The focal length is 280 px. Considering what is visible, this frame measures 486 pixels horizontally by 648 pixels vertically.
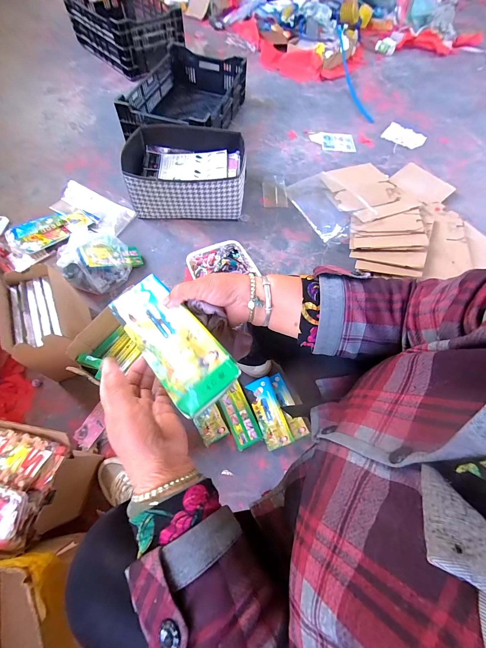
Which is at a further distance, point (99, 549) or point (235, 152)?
point (235, 152)

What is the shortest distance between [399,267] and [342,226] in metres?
0.273

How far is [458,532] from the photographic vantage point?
0.123 meters

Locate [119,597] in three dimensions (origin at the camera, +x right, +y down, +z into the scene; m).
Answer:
(-0.116, 0.258, 0.260)

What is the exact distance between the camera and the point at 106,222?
108.9 centimetres

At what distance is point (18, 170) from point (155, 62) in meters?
1.112

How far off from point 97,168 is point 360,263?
118.4cm

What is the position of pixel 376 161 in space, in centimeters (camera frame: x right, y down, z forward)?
(66.0, -79.9, 136.2)

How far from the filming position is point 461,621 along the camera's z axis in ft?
0.406

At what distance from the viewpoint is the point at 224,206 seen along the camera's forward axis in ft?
3.534

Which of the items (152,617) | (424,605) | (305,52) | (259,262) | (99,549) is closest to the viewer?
(424,605)

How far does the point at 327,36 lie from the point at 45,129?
1.877m

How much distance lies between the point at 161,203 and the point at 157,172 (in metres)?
0.222

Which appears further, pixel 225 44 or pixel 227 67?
pixel 225 44

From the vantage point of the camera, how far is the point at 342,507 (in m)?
0.209

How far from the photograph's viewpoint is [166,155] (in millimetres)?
1193

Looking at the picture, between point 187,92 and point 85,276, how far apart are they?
4.609 feet

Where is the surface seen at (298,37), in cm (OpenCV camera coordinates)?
(37.8, -196.6, 189.5)

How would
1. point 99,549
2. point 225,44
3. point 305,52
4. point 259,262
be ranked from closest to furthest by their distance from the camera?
point 99,549, point 259,262, point 305,52, point 225,44

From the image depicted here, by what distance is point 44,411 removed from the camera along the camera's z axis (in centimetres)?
76.1

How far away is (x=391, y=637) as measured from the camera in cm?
13.5

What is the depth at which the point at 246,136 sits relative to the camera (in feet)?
4.607

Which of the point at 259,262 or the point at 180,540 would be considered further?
the point at 259,262
